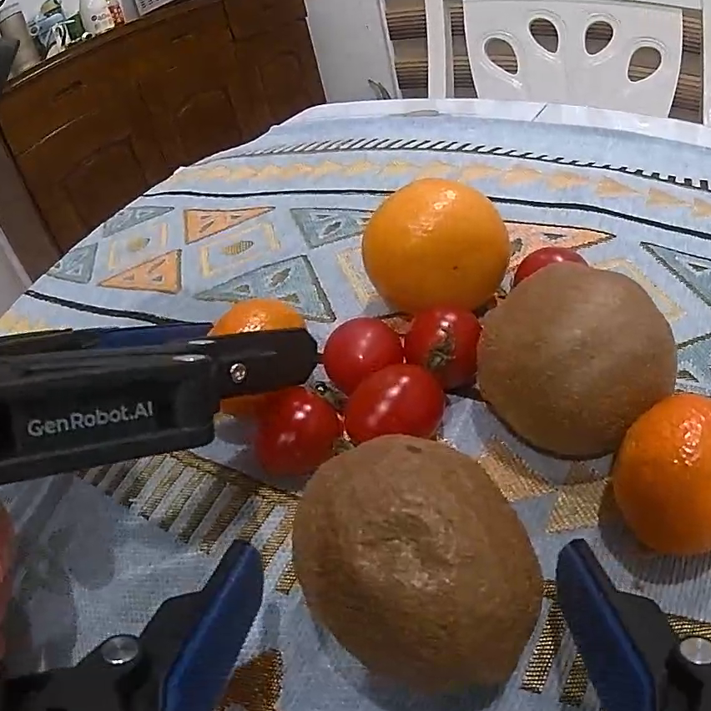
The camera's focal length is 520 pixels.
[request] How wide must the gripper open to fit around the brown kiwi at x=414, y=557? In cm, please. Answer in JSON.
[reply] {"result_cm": 5.5}
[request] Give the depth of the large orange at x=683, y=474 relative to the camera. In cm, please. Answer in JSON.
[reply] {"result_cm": 11.0}
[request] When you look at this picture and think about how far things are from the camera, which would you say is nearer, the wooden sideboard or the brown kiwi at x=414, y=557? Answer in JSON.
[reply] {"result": "brown kiwi"}
